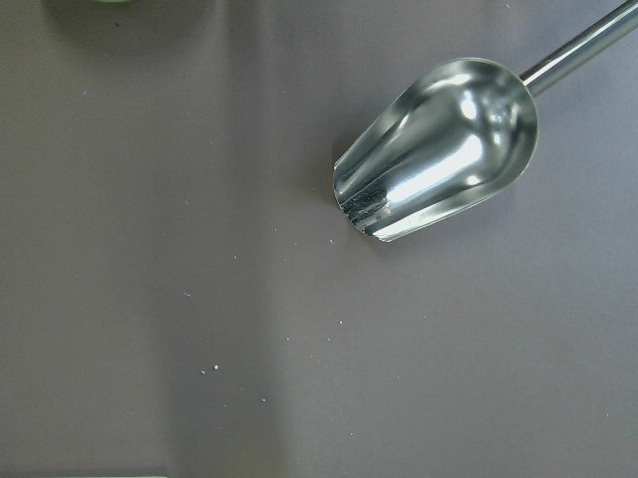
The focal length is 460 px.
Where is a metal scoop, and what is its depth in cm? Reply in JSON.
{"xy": [439, 149], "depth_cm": 32.6}
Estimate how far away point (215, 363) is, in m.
0.358
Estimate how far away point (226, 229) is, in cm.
35.6
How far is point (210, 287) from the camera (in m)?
0.357
